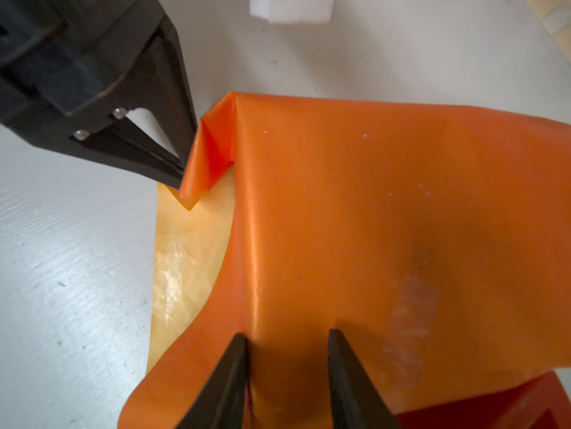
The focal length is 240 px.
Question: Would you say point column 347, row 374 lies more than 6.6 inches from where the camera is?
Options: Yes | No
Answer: No

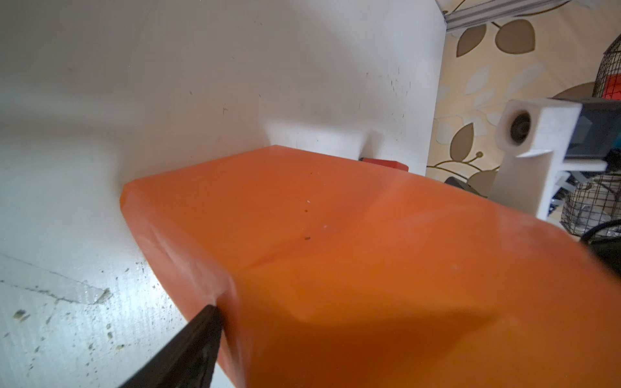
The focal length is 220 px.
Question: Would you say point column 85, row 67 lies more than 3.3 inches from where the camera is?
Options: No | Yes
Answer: Yes

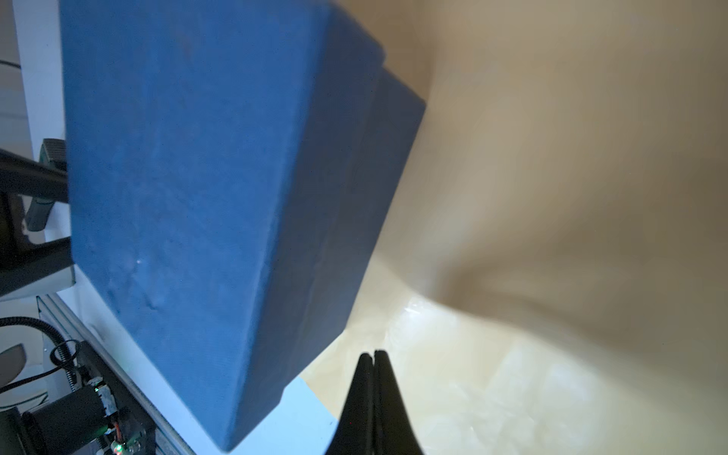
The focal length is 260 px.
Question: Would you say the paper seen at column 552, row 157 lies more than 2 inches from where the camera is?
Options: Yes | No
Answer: Yes

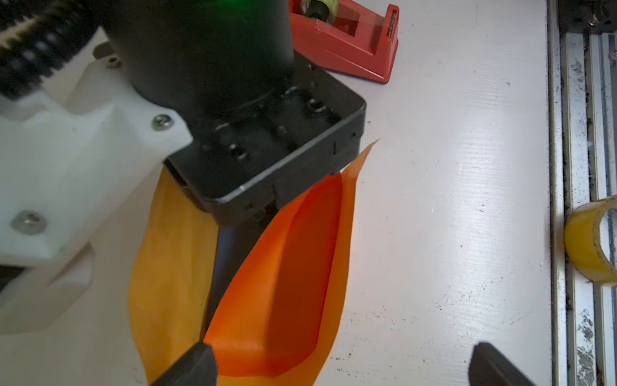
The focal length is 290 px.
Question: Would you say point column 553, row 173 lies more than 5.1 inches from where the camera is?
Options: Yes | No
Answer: Yes

